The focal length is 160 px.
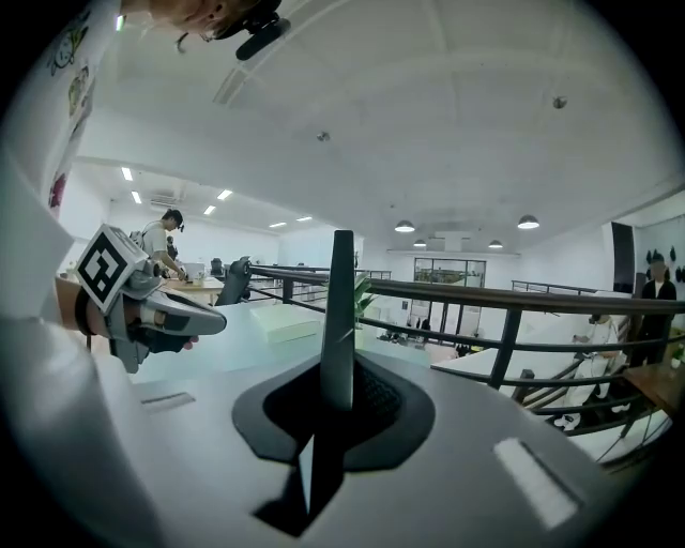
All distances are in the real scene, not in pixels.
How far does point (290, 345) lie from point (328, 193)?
323.2cm

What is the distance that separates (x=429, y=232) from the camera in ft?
17.69

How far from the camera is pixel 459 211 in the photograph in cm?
408.6

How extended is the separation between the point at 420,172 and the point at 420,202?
1.15 meters

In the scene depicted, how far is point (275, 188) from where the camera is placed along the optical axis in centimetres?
247.8

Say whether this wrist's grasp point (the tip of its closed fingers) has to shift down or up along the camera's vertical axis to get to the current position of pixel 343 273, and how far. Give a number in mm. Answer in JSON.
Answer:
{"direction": "up", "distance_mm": 51}

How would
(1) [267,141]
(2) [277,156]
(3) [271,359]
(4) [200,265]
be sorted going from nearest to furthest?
(3) [271,359] < (4) [200,265] < (1) [267,141] < (2) [277,156]

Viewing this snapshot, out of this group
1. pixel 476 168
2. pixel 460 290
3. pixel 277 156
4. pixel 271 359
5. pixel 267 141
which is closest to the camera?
pixel 271 359

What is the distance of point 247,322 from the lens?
74.0cm

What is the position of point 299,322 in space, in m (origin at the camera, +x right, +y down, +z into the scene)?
(-0.183, 0.223, 0.662)

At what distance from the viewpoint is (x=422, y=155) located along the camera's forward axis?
8.735ft

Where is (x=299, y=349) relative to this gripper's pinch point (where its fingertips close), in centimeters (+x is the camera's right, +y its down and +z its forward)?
(-15.3, 24.1, 45.1)

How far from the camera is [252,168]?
6.619ft

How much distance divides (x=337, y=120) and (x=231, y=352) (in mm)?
2998

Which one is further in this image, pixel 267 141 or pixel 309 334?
pixel 267 141

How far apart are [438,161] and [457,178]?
73.9 centimetres

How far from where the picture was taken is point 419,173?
3.14 m

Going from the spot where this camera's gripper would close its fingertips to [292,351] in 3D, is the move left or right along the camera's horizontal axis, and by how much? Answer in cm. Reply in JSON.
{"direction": "left", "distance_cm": 17.1}

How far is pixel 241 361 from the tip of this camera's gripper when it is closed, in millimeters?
499

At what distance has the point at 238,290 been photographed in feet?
4.32

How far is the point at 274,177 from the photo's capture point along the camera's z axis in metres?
2.33

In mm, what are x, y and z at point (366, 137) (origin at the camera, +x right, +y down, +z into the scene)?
(425, -2298, 2312)

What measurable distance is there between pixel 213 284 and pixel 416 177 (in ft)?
14.29

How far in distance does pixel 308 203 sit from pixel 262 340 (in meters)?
3.04

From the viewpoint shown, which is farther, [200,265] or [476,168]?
[476,168]

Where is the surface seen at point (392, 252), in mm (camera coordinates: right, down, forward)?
(2099, -776, 6556)
